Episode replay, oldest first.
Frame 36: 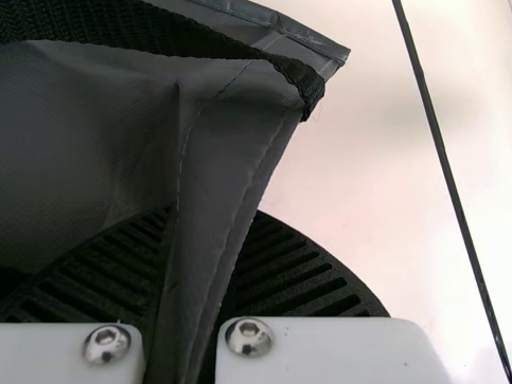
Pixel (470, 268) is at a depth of 0.541 m.
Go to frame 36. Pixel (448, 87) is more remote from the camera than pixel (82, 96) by 0.341 m.
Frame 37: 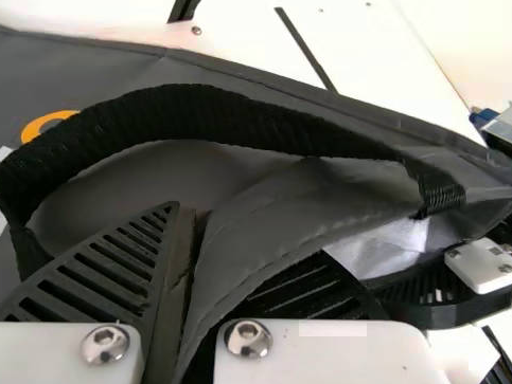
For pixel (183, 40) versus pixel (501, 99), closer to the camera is pixel (183, 40).
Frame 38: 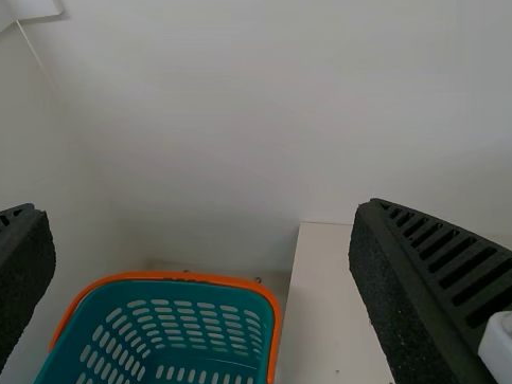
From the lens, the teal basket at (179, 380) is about 0.669 m away.
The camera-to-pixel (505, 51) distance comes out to 0.419 m.
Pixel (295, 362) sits 0.514 m from the camera.
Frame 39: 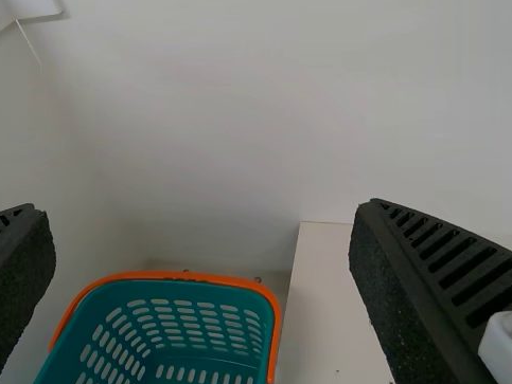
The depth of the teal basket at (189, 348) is 0.679 m.
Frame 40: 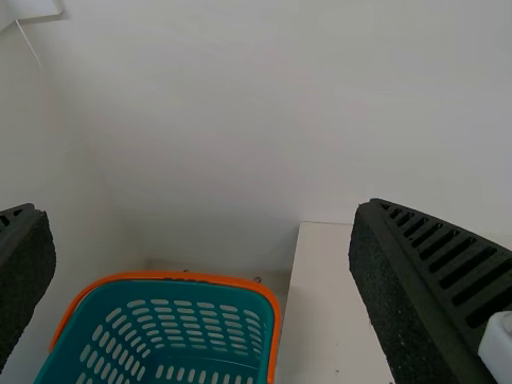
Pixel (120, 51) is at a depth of 0.497 m.
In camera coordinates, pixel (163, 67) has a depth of 0.505 m.
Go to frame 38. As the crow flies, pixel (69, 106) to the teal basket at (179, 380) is 0.461 m.
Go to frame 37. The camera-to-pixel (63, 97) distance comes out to 0.426 m.
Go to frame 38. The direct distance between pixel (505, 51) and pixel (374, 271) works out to 0.417 m.
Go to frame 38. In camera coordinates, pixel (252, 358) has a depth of 0.657 m.
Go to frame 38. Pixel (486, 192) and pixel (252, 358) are 0.413 m apart.
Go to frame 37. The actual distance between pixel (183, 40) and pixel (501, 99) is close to 0.577 m.
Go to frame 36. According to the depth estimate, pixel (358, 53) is 0.502 m from the camera.
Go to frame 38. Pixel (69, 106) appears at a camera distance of 0.575 m.
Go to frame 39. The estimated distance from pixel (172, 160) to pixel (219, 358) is 0.331 m.
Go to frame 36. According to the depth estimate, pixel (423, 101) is 0.552 m from the camera.
